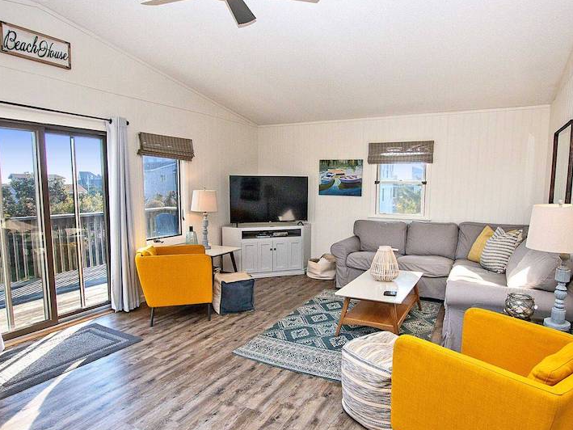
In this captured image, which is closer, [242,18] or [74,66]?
[242,18]

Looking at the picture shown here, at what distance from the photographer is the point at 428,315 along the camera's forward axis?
3.98m

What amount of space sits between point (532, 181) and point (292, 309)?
3433mm

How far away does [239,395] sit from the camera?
2.59 m

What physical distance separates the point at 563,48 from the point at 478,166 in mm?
1938

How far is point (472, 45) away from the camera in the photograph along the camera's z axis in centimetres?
337

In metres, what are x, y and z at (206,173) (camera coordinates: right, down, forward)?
(-1.14, -0.59, 5.56)

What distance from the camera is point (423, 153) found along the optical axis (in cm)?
528

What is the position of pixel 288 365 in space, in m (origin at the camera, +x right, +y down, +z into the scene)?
(0.02, 1.19, 2.96)

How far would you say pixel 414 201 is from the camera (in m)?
5.46

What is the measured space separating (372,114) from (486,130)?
1.56 meters

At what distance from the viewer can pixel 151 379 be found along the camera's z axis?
283cm

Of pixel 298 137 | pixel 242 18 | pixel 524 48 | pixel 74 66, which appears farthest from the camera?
pixel 298 137

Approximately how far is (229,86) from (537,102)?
3854 mm

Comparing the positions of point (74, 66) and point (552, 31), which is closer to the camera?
point (552, 31)

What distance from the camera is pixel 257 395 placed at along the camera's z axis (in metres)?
2.59

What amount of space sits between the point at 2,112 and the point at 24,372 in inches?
85.6

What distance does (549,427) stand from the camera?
127 centimetres

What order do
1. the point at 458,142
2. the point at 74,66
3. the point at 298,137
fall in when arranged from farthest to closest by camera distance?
the point at 298,137
the point at 458,142
the point at 74,66

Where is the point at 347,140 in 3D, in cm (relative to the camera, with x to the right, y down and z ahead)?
(96, -116, 591)

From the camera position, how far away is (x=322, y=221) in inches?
243

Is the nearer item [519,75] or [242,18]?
[242,18]

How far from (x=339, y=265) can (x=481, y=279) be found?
1.89 meters
